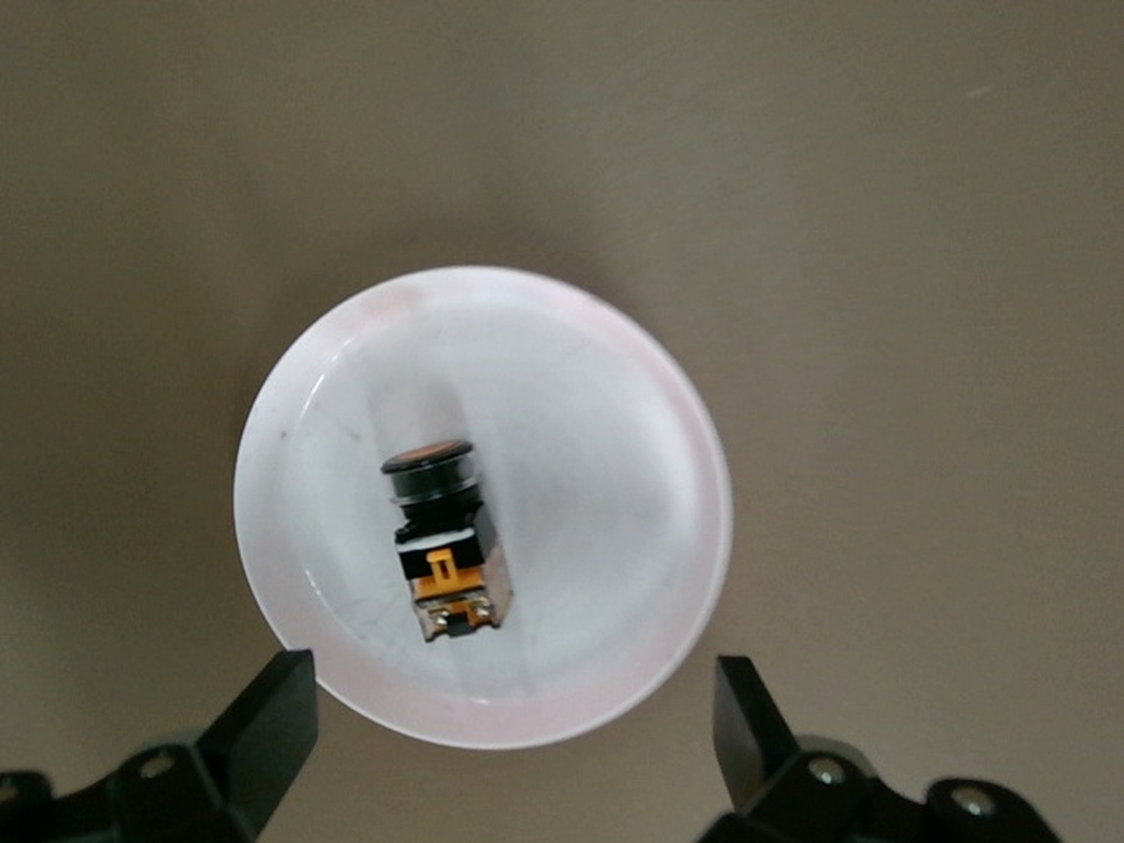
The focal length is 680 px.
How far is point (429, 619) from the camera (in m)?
0.238
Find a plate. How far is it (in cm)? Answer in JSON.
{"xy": [598, 439], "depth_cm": 25.8}
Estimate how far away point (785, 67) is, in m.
0.237
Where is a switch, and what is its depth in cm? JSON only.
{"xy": [448, 545], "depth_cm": 23.1}
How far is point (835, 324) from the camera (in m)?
0.251
